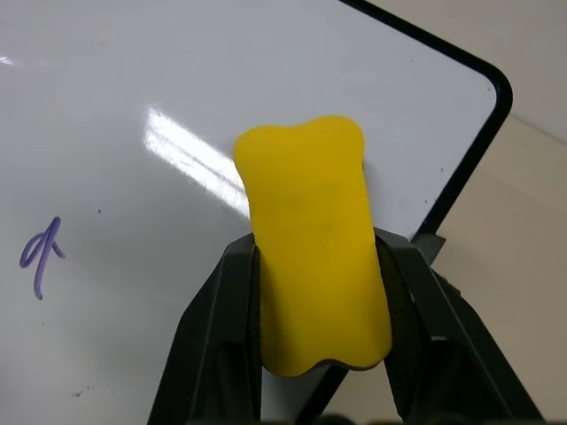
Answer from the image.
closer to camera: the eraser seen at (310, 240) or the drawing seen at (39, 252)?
That's the eraser.
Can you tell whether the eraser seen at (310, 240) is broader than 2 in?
No.
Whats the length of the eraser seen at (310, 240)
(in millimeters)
About 63 mm.
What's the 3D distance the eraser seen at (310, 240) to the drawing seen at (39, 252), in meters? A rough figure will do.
I get 0.09 m.
